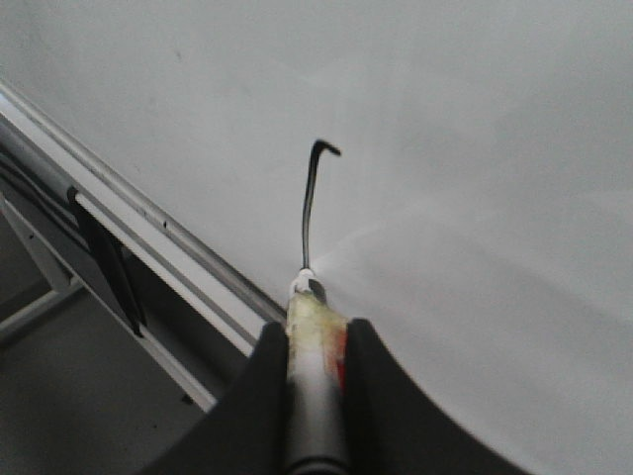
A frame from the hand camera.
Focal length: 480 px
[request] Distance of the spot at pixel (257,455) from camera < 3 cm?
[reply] no
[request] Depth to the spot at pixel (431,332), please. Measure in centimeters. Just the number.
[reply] 17.6
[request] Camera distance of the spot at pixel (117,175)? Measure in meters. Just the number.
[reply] 0.334
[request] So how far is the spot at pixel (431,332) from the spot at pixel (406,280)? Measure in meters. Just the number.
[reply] 0.023
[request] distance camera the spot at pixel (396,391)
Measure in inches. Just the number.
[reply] 3.2
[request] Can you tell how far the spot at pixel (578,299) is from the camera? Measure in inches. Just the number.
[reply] 4.9
